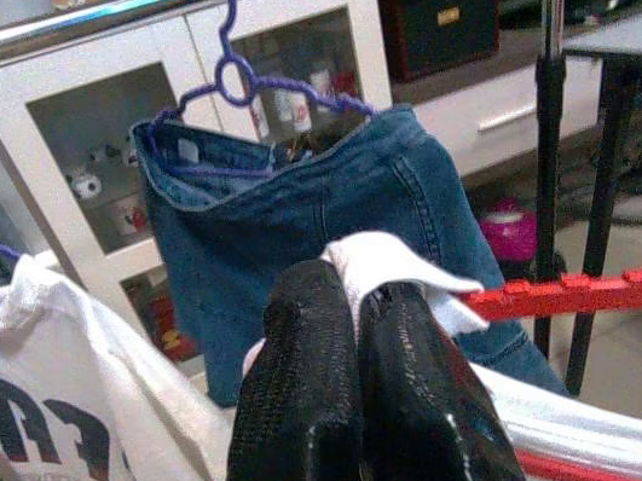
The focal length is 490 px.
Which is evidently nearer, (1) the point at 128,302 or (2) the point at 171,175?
(2) the point at 171,175

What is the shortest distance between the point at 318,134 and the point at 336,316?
100.4cm

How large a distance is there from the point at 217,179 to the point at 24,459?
1.011 ft

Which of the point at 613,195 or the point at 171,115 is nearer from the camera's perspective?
the point at 171,115

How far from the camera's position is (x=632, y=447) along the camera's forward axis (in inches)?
5.12

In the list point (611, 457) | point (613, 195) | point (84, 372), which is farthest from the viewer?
point (613, 195)

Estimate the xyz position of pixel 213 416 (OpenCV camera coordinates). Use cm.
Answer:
(-8.5, 13.8, 37.9)

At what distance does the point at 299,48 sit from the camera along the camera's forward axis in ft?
3.138

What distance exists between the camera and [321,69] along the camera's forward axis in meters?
1.001

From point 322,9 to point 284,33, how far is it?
83mm

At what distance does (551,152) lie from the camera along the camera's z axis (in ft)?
2.282

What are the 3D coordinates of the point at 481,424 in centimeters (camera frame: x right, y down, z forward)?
(2.0, 2.3, 6.2)

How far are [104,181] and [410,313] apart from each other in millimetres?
982

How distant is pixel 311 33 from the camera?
947mm

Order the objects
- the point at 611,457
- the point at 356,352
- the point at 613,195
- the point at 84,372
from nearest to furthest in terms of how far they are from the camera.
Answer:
the point at 356,352
the point at 611,457
the point at 84,372
the point at 613,195

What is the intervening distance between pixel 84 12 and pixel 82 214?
65.6 centimetres

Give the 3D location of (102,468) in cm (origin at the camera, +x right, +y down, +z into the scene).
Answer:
(-18.6, 19.4, 40.7)

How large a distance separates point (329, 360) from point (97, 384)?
34.5 cm

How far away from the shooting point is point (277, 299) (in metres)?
0.079

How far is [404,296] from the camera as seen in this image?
0.257ft

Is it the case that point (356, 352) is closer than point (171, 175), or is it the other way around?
point (356, 352)

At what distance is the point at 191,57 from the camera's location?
868mm

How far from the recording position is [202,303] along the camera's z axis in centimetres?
49.4
